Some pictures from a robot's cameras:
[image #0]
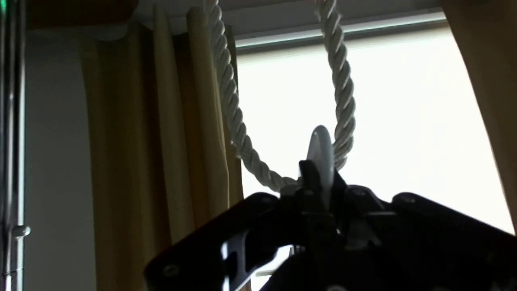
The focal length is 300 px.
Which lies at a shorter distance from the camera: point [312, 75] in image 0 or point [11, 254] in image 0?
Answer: point [11, 254] in image 0
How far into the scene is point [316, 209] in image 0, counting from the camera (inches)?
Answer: around 4.3 in
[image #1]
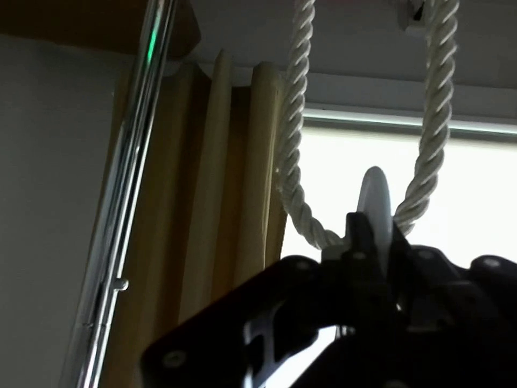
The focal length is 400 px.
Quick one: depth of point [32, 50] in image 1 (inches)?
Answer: around 59.4 in
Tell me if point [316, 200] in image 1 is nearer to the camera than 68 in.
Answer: yes
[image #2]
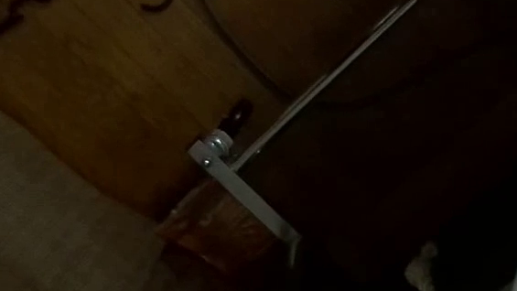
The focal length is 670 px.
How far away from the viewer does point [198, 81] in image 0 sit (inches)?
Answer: around 40.6 in
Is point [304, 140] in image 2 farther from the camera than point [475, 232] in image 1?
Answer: no
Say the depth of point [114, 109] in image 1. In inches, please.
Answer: around 48.6 in
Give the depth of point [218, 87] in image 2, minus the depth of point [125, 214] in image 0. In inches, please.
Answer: -5.7 in
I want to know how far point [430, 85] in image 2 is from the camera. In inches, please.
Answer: around 32.8 in
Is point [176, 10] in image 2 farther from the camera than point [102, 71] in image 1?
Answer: no
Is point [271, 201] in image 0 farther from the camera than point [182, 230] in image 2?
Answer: no
